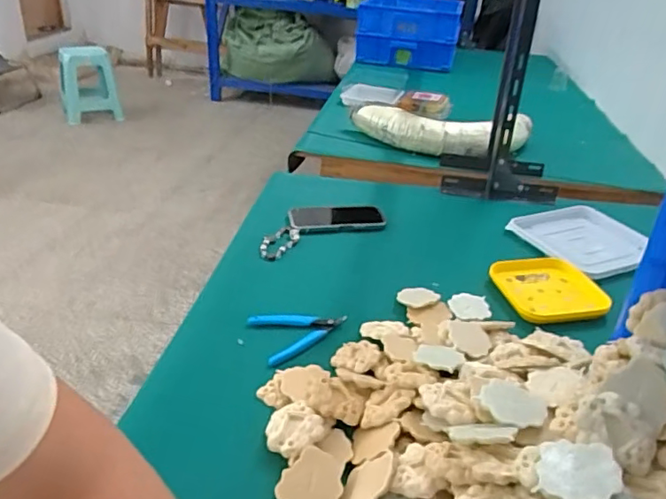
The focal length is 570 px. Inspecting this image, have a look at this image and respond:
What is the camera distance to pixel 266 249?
2.989 ft

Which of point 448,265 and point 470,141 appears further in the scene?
point 470,141

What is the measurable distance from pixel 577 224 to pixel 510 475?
2.322 feet

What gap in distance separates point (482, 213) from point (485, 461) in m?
0.681

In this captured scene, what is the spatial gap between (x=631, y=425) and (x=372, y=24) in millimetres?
2125

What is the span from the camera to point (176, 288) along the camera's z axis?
2.064m

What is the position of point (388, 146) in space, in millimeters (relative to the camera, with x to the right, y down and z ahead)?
(139, -257, 1405)

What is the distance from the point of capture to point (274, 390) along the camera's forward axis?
633mm

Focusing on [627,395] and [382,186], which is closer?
[627,395]

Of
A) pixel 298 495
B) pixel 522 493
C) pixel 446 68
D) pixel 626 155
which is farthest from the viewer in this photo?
pixel 446 68

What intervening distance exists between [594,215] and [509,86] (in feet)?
0.998

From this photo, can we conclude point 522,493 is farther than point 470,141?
No

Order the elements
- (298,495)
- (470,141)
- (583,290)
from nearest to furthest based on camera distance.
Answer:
1. (298,495)
2. (583,290)
3. (470,141)

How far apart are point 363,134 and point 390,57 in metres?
0.942

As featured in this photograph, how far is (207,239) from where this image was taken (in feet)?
7.920

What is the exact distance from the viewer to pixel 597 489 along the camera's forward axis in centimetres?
40.2

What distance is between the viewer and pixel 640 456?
0.428m

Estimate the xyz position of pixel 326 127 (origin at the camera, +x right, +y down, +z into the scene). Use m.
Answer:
(-0.016, -0.317, 1.476)

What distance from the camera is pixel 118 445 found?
1.007ft

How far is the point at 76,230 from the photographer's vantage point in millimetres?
2332

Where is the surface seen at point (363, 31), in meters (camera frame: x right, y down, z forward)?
(0.126, -0.888, 2.301)

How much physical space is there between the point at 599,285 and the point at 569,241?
0.489ft

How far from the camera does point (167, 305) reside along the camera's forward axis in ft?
6.475
